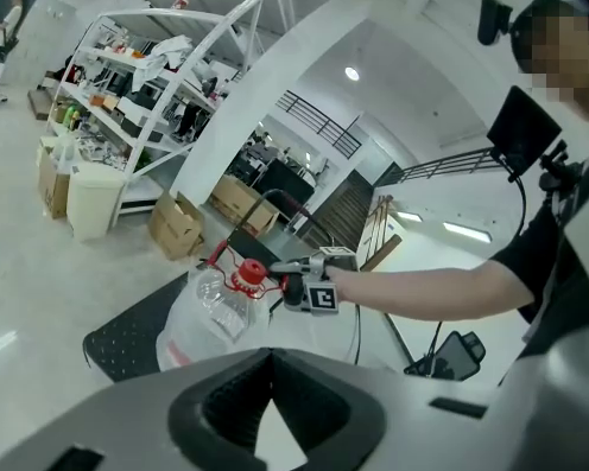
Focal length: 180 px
1. Work out how far point x=295, y=197 is from the camera's viewpoint. In feet, please. Tell me briefly.
Looking through the camera, point x=295, y=197 is about 8.9 feet away.
2. Could you estimate how much farther point x=381, y=165 is from the camera than point x=415, y=173 in feet? Tell me briefly.
The additional distance from the camera to point x=381, y=165, beyond point x=415, y=173, is 9.4 feet.
3. what depth is point x=177, y=271 at
In feet, please. Tell me briefly.
The camera is separated from point x=177, y=271 by 3.4 feet.
